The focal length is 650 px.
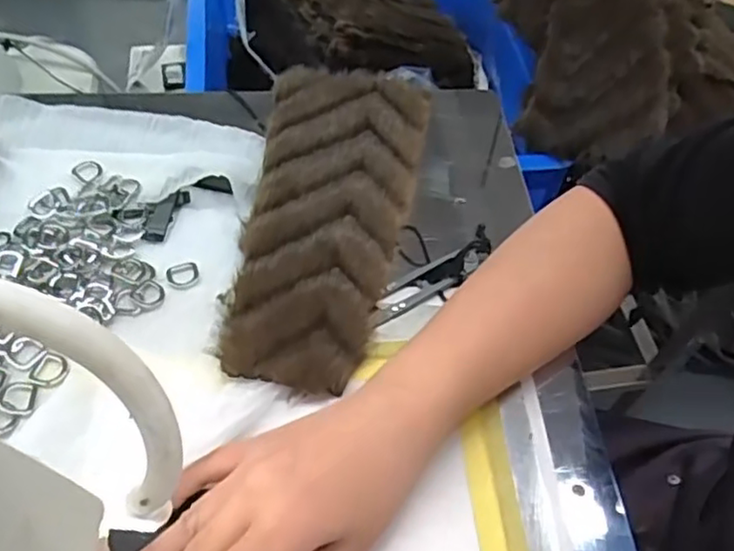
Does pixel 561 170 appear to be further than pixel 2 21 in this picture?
No

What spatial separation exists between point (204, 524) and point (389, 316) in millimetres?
162

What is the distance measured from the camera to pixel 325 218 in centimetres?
42.5

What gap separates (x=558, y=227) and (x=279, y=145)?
195 millimetres

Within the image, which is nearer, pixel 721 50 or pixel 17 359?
pixel 17 359

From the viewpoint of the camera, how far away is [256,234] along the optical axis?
0.41 metres

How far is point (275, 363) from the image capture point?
1.180 ft

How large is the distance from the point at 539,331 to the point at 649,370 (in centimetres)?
81.7

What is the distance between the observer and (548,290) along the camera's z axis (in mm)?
345

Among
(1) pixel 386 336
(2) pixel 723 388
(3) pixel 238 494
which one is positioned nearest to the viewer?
(3) pixel 238 494

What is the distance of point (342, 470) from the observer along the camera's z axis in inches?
11.31

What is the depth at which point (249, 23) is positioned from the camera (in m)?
0.88

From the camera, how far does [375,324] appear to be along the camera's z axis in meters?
0.40

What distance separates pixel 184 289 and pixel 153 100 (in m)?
0.18

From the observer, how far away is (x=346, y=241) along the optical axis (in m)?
0.41

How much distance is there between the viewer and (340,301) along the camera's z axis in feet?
1.26

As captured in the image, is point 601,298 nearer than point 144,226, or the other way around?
point 601,298

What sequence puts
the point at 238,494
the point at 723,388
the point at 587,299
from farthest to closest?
the point at 723,388 → the point at 587,299 → the point at 238,494

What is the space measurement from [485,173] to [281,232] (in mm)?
165

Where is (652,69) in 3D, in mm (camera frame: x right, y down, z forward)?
(251, -181, 561)

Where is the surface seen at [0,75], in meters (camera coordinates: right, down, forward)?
(-0.377, -0.206, 0.683)

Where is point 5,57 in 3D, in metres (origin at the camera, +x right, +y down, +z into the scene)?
(-0.367, -0.222, 0.674)
